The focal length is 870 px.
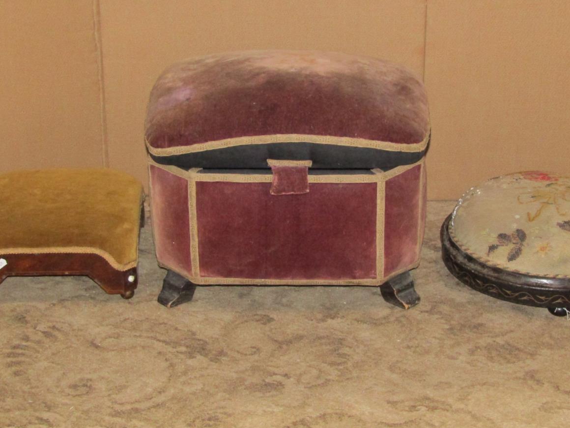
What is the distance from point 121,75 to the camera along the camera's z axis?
2777 millimetres

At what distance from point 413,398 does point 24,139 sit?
150 centimetres

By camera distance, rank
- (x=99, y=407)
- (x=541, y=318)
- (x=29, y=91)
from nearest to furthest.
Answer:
(x=99, y=407)
(x=541, y=318)
(x=29, y=91)

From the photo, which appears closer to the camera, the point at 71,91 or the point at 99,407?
the point at 99,407

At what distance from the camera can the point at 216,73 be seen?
2249 millimetres

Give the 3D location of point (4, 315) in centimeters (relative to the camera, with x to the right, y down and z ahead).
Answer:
(-72, 26, 225)

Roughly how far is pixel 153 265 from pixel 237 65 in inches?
25.4

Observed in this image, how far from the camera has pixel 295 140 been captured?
206 cm

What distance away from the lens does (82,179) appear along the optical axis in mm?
2466

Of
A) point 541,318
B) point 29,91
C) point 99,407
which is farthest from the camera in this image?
point 29,91

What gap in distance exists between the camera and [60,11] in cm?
266

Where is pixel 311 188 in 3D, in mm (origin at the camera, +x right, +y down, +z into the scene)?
(64, -63, 2123)

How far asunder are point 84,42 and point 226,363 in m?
1.22

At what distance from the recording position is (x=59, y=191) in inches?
93.8

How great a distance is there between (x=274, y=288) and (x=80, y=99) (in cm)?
93

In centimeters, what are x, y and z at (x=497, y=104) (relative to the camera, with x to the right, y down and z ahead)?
(68, -35, 278)

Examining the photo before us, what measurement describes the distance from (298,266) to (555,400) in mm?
685

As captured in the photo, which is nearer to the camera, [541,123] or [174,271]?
[174,271]

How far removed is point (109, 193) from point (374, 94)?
778 millimetres

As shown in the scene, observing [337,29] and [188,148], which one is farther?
[337,29]

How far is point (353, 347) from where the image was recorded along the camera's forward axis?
210 centimetres

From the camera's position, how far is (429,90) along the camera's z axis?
9.11ft

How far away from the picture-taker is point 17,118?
2687mm
